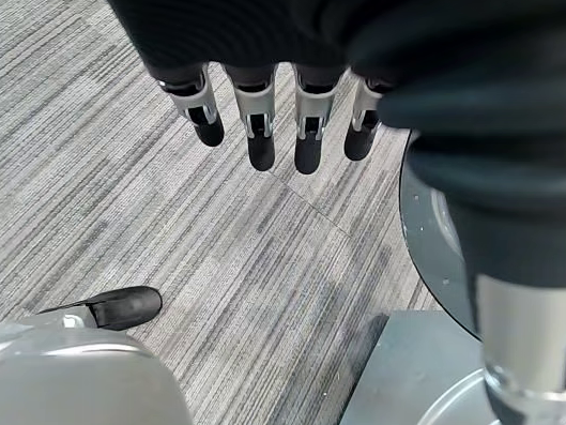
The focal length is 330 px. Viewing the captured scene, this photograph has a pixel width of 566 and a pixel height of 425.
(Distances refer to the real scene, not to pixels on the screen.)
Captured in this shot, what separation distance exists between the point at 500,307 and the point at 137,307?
0.510 meters

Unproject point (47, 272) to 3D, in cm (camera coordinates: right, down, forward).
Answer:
(-33.6, 8.6, 48.1)

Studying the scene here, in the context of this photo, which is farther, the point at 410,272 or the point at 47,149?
the point at 410,272

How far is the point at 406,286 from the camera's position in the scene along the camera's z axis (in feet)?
2.400

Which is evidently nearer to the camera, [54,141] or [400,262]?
[54,141]

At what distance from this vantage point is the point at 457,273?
16.45 inches

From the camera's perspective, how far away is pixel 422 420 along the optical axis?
1.448ft

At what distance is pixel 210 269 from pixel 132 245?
0.417ft

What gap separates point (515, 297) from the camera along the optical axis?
60 millimetres

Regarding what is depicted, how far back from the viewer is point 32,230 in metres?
0.487

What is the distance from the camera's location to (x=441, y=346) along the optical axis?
50.0 centimetres

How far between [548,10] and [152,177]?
0.584 m

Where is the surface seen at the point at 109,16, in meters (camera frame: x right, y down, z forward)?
(-0.300, -0.338, 0.607)

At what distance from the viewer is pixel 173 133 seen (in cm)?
60.0

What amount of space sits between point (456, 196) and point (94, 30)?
0.705m

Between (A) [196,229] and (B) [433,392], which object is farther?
(A) [196,229]

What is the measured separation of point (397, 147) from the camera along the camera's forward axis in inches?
32.29

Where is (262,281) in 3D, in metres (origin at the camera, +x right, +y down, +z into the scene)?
(-0.037, 0.124, 0.599)

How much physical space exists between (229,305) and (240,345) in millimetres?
69

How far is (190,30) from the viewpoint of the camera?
0.076 metres

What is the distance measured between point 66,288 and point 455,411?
56.3 cm

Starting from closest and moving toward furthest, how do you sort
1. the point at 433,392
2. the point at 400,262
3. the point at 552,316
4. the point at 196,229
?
the point at 552,316, the point at 433,392, the point at 196,229, the point at 400,262

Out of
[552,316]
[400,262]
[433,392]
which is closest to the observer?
[552,316]
